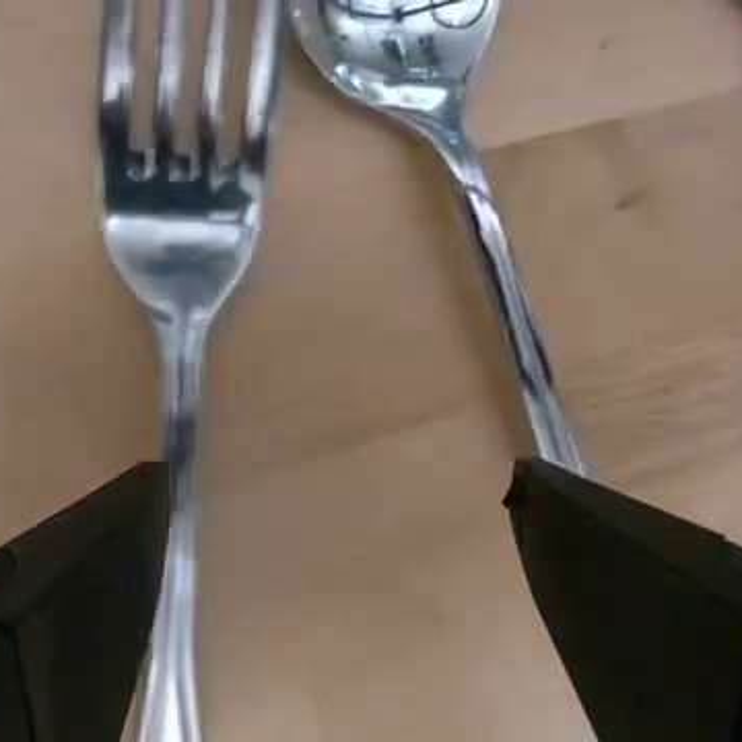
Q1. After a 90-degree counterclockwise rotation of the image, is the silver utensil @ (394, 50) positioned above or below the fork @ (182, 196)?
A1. Above

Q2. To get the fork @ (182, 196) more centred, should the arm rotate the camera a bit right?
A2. No

